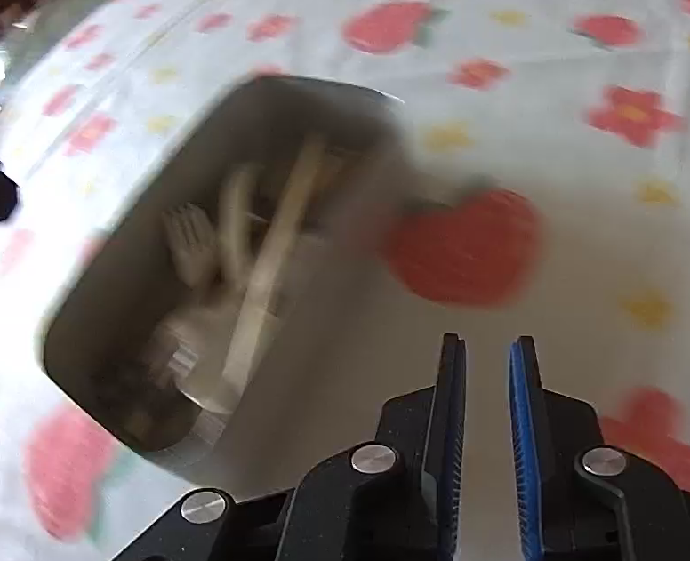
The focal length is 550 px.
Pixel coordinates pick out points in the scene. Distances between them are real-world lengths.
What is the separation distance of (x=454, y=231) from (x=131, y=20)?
504 mm

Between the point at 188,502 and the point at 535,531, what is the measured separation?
0.167 ft

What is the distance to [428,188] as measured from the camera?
297 mm

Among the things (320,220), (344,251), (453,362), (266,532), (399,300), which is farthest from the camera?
(320,220)

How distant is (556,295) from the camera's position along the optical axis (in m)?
0.24

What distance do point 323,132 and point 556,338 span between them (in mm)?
183

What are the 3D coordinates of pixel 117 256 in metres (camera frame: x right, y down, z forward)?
(-0.123, -0.010, 0.277)

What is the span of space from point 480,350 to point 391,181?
9.3 centimetres

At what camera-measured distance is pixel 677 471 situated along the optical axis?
0.597ft

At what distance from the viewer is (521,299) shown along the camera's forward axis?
24.5cm

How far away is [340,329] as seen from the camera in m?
0.26

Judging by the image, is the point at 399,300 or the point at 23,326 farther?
the point at 23,326

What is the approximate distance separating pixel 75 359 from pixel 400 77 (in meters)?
0.27

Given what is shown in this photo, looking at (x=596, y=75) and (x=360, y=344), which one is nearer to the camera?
(x=360, y=344)

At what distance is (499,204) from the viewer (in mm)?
278

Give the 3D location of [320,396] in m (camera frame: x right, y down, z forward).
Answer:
(-0.013, 0.053, 0.248)

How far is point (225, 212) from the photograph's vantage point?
295mm

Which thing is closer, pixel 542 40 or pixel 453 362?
pixel 453 362

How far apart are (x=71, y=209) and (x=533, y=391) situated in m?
0.38

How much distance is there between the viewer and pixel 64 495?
25.5 cm

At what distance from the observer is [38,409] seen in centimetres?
28.9

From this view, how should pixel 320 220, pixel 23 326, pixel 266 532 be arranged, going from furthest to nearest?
pixel 23 326
pixel 320 220
pixel 266 532

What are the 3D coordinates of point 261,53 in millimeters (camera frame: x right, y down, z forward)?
(-76, -183, 425)
